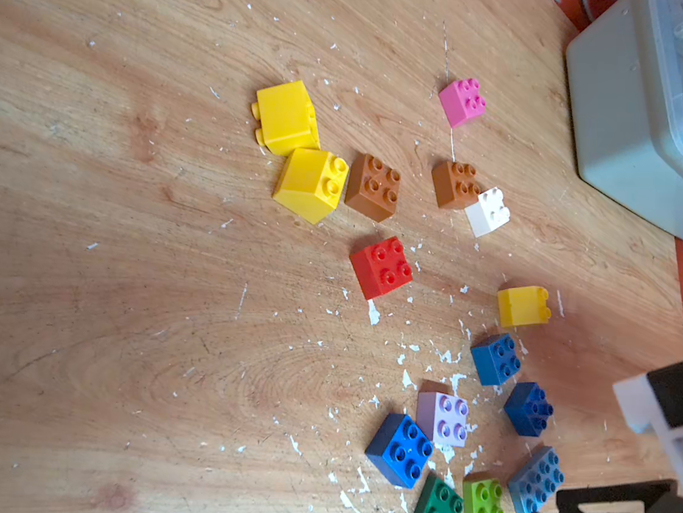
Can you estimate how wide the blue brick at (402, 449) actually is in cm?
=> 3.9cm
